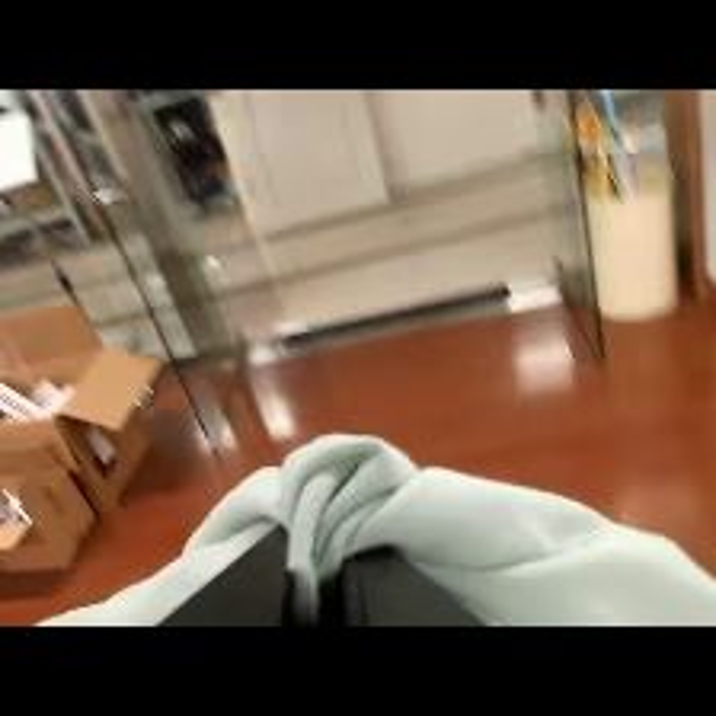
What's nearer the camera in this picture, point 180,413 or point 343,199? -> point 180,413
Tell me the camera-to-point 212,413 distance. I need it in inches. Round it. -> approximately 46 in
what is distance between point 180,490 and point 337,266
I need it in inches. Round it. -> approximately 25 in
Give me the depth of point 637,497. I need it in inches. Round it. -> approximately 31 in
